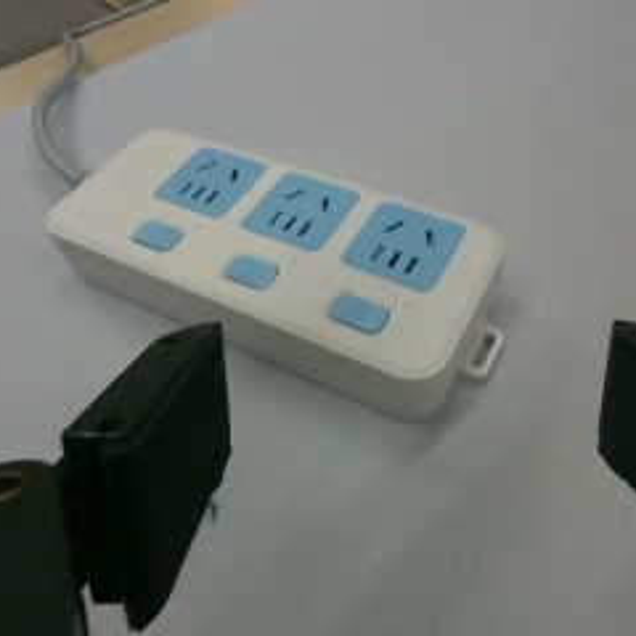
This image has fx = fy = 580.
### The white power strip, length end to end?
approx. 7.0in

### Need depth of the small blue switch near (356, 311) from the camera.
approx. 7.3in

